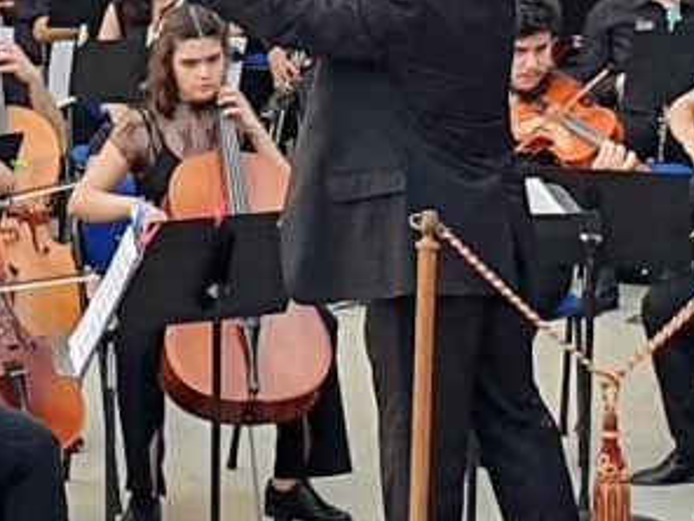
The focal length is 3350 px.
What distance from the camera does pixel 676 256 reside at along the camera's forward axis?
817 centimetres

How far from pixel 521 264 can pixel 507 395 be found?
0.29 m

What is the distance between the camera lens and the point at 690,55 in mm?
10531

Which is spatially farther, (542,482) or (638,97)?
(638,97)

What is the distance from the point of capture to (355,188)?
22.4 ft

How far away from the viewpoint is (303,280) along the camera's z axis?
6897 mm

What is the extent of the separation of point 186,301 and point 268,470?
1818mm

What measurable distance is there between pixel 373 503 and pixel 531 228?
219 cm

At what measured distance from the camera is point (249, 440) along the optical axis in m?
9.26

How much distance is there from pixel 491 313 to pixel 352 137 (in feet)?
1.60

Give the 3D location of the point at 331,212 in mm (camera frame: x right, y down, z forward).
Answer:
(-31, -98, 6863)

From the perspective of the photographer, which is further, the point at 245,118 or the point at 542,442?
the point at 245,118

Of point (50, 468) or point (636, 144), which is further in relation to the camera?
point (636, 144)

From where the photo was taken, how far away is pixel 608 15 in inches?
439

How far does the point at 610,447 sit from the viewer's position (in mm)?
6770

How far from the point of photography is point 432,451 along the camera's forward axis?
22.8ft

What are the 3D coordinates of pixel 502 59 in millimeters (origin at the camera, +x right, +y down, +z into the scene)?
(320, -411, 6867)

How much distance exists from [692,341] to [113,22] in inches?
117

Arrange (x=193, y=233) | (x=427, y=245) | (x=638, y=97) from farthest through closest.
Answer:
(x=638, y=97) → (x=193, y=233) → (x=427, y=245)

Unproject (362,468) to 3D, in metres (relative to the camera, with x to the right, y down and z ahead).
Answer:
(0.04, 0.58, 9.45)

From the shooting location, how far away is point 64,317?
8655 mm

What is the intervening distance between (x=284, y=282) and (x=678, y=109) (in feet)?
9.59

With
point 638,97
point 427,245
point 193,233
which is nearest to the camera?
point 427,245
